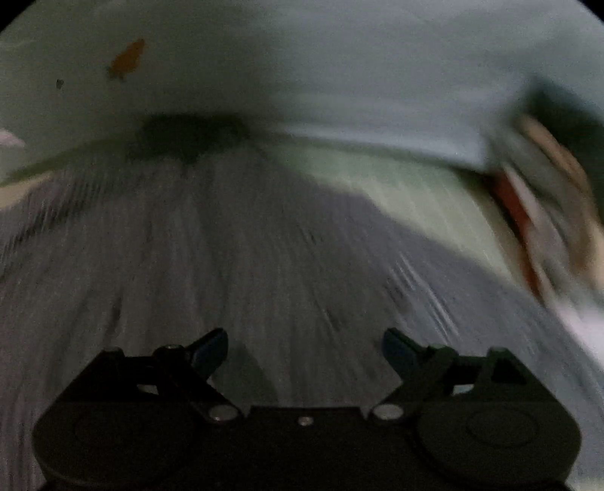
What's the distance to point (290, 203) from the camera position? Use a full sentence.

The camera is separated from point (290, 203) by 26.6 cm.

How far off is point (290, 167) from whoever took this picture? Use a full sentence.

The distance between the camera and point (290, 167) comes out to 30.1 cm.

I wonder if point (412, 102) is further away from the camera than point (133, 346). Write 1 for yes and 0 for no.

1

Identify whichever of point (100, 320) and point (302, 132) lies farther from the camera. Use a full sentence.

Checking point (100, 320) against point (302, 132), the farther from the camera turns out to be point (302, 132).

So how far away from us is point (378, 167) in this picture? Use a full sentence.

The camera is separated from point (378, 167) by 36.1 cm.

